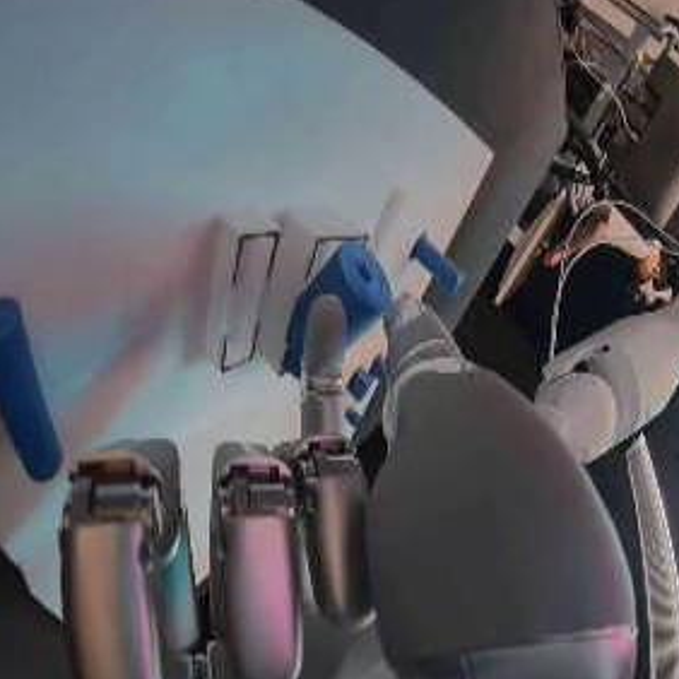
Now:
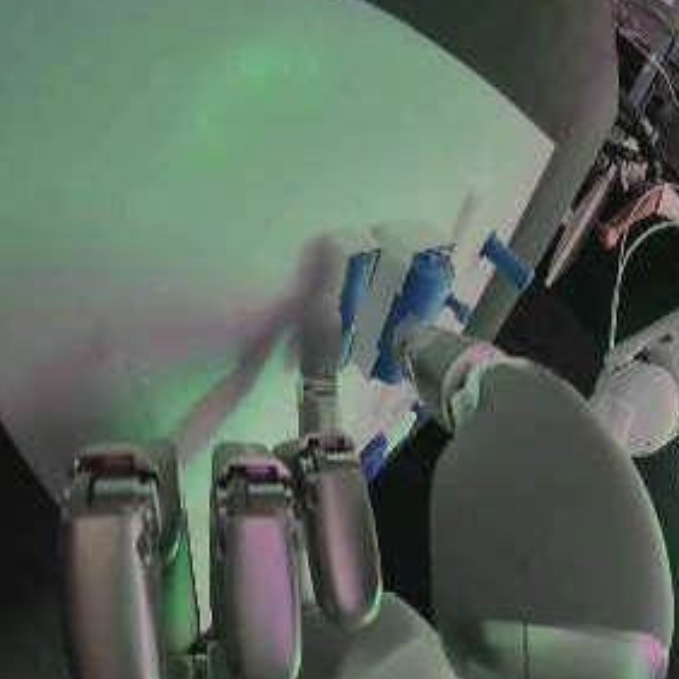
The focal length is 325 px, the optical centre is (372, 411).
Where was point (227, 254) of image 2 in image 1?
[113, 230]
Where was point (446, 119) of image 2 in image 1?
[361, 107]
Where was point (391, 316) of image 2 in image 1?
[298, 306]
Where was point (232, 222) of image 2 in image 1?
[117, 198]
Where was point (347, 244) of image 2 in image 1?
[243, 228]
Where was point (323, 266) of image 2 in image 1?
[221, 250]
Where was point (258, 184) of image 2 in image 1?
[145, 160]
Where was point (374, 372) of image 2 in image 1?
[285, 366]
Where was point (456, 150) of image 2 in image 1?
[374, 141]
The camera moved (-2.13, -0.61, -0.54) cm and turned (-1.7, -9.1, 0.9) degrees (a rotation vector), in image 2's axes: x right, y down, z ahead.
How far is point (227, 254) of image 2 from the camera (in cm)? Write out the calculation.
In image 1: (113, 230)
Lens distortion: too large to triangulate
Estimated depth ≈ 8.6 cm
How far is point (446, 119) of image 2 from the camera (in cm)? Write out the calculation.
In image 1: (361, 107)
Lens distortion: too large to triangulate
Estimated depth ≈ 12.1 cm
